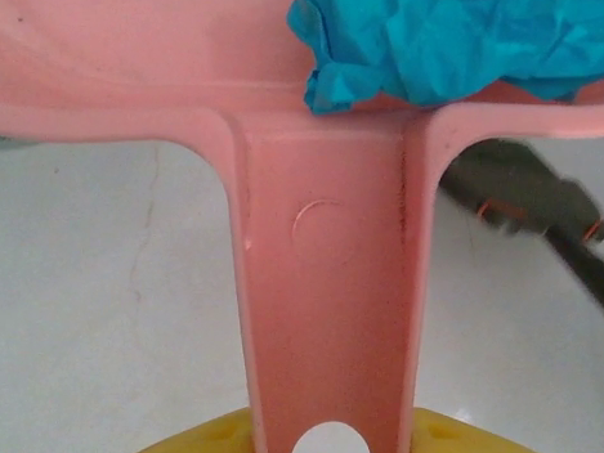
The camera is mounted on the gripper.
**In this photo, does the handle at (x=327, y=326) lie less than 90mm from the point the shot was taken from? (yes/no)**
yes

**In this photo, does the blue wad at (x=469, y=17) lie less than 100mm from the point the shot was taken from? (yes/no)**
yes

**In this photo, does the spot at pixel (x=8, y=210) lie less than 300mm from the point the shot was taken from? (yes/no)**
no

